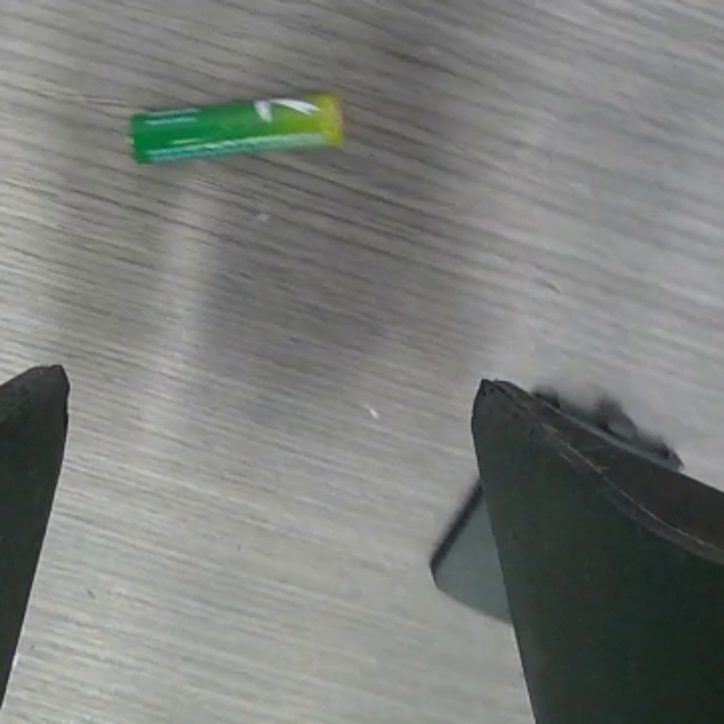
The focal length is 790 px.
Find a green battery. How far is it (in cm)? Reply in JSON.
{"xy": [275, 123], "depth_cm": 15.7}
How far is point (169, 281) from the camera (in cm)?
17.6
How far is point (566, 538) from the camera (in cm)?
10.1
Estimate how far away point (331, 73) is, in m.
0.160
